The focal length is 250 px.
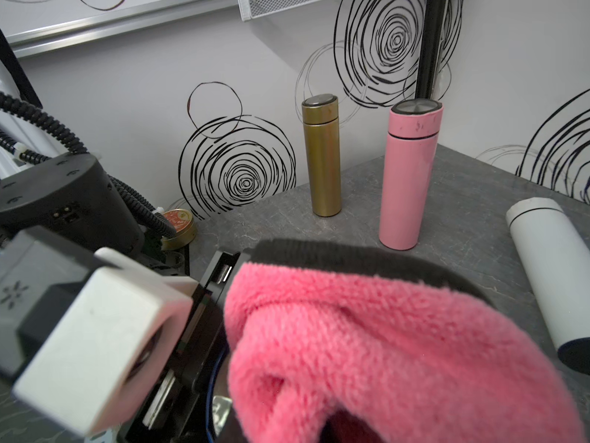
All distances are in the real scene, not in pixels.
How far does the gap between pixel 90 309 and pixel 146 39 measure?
0.57m

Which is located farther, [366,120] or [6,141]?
[366,120]

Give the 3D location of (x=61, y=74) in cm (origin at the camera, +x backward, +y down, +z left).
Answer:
(-42.0, -25.3, 43.0)

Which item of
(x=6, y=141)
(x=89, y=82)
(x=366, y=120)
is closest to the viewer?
(x=6, y=141)

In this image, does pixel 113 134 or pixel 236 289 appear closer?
pixel 236 289

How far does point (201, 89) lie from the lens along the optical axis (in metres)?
0.53

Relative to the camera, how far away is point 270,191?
2.338 ft

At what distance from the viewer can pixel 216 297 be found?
13.5 cm

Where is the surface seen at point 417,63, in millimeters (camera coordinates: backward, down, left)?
(-690, -396, -327)

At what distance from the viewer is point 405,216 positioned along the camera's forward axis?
15.98 inches

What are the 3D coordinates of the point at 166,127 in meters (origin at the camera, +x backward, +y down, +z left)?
(-0.534, -0.196, 0.291)

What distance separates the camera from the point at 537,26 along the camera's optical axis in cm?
49.6

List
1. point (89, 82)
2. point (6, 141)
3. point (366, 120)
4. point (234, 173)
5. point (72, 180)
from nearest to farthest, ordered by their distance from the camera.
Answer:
point (72, 180) < point (6, 141) < point (89, 82) < point (234, 173) < point (366, 120)

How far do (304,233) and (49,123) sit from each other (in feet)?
1.37

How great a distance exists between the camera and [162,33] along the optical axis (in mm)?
452

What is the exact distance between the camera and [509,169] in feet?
1.97

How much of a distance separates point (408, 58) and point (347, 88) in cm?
18.1

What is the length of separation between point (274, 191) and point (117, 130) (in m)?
0.40

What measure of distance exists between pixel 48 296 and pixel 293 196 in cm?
57.6

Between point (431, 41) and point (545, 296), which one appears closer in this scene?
point (545, 296)

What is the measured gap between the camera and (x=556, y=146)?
52.3cm

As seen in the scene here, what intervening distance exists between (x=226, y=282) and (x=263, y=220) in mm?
431

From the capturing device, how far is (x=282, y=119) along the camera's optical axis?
0.63 m
